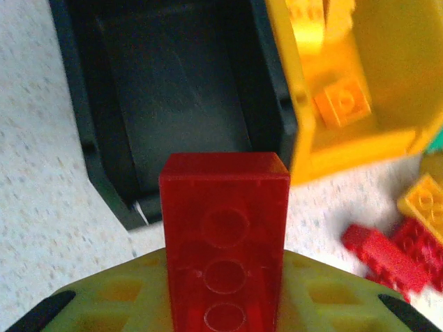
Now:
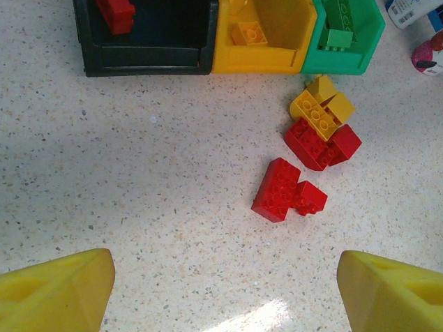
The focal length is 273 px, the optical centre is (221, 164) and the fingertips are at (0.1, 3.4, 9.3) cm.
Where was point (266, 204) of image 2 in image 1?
out of view
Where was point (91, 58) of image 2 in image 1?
[130, 221]
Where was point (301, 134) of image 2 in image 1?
[412, 247]
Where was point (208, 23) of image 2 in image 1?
[281, 150]
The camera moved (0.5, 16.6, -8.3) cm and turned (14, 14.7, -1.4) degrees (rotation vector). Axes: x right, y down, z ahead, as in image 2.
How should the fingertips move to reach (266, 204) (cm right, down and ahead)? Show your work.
In image 1: out of view, so can't triangulate
Estimated depth ≈ 27.3 cm
Right of the camera = (x − centre x) × depth ÷ focal length = (266 − 221) × 27.3 ÷ 273 = 4.5 cm
Down from the camera = (y − centre y) × depth ÷ focal length = (204 − 164) × 27.3 ÷ 273 = 4.0 cm
Offset = (right, down, depth) − fingertips = (4.5, 4.0, 27.3) − (0.1, 3.4, 9.3) = (4.4, 0.6, 18.0) cm
Between the fingers? no
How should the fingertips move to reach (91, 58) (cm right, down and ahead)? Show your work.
In image 1: (130, 221)
Lens distortion: small
Without the rotation = (130, 221) rotated by (-14, -14.7, 1.4) degrees = (26, 307)
Shift in y = 307 − 58 = 249 px
Pixels from centre = 307 − 164 = 143 px
Depth = (focal length × move down − pixels from centre × move ahead) ÷ shift = (273 × 16.6 − 143 × (-8.3)) ÷ 249 = (4531.8 − (-1186.9)) ÷ 249 = 5718.7 ÷ 249 = 23.0 cm
Right of the camera ≈ -11.1 cm
Down from the camera ≈ -9.1 cm
Offset = (right, down, depth) − fingertips = (-11.1, -9.1, 23.0) − (0.1, 3.4, 9.3) = (-11.2, -12.5, 13.7) cm
Between the fingers? no
